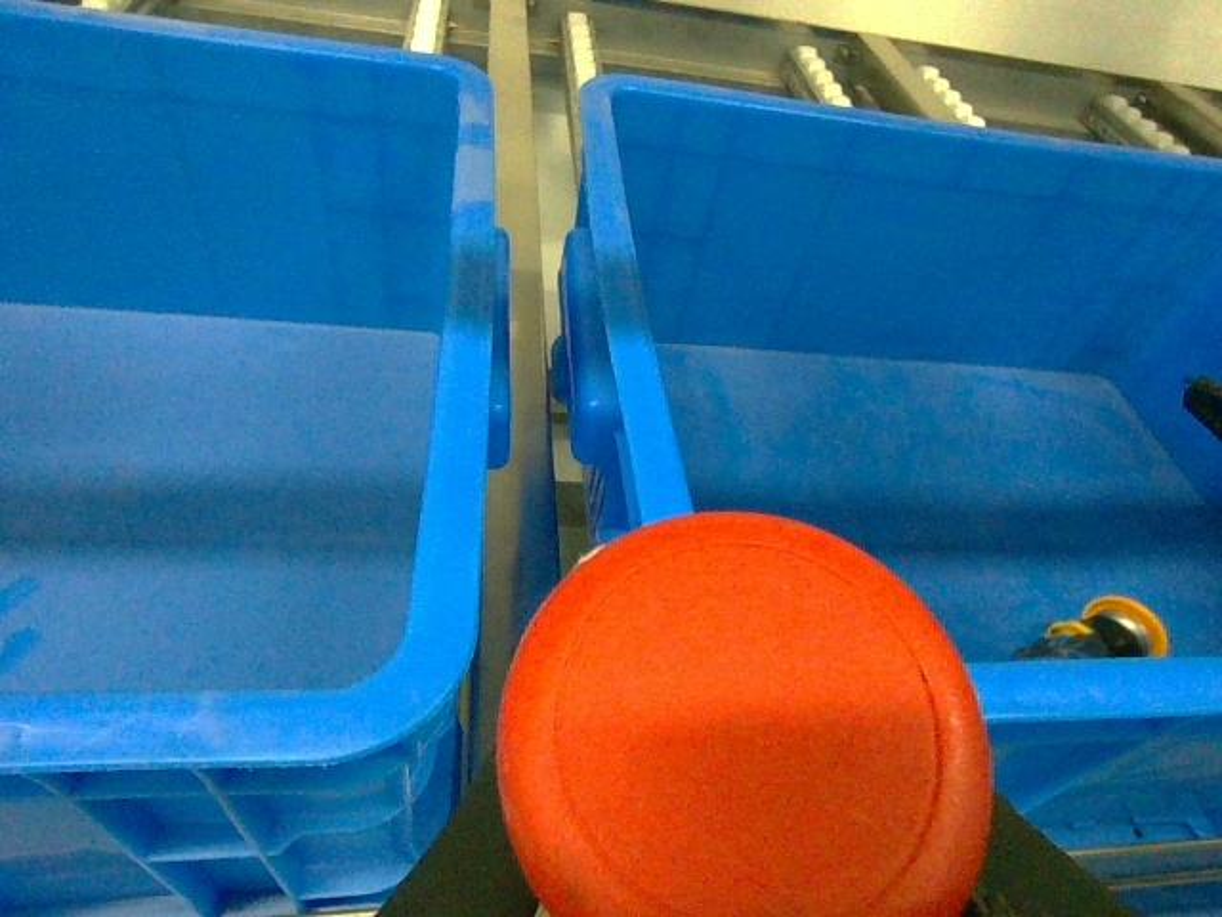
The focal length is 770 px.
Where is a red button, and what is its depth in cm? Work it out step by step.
Position in the image: (745, 715)
Opposite edges: (501, 714), (982, 714)
Size in the image = 982 - 501 = 481 px
Physical size ≈ 3.9 cm
Distance from the camera = focal length × physical size / size in the image = 770 × 3.9 / 481 = 6.2 cm
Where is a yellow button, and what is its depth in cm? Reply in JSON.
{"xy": [1117, 627], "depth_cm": 36.2}
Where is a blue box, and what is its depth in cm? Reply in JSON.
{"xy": [631, 402], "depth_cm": 22.2}
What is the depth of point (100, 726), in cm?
13.9
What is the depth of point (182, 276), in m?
0.408
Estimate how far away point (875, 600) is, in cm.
6.4
